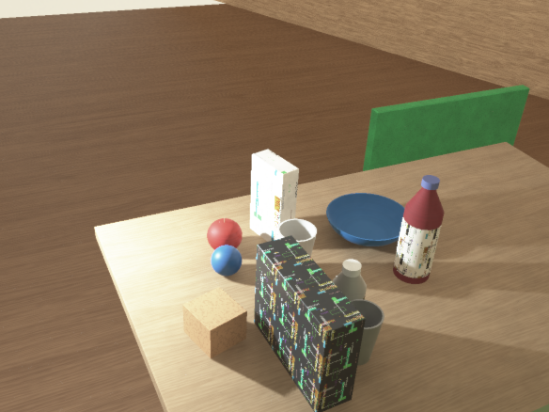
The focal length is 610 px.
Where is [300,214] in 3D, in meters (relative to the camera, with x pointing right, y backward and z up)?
(0.056, -1.313, -0.019)

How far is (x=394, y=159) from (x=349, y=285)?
1721 millimetres

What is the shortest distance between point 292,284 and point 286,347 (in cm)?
12.0

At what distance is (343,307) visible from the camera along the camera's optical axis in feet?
2.72

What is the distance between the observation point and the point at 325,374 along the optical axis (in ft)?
2.74

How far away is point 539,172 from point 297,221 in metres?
0.76

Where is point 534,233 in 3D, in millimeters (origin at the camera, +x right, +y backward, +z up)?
(561, -1293, -60)

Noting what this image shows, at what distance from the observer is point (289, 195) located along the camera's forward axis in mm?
1146

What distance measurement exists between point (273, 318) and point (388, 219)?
17.55 inches

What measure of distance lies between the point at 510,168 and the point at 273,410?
975 millimetres

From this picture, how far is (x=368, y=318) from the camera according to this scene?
0.96 m

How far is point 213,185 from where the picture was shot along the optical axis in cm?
284.9

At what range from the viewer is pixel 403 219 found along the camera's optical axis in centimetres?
109.3

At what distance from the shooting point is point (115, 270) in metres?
1.13

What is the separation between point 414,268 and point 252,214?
34.1 cm

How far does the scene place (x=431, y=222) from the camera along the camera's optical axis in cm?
105.7

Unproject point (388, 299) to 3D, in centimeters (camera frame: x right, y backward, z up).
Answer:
(20.7, -109.4, -16.9)

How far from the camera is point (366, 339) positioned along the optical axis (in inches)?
36.11
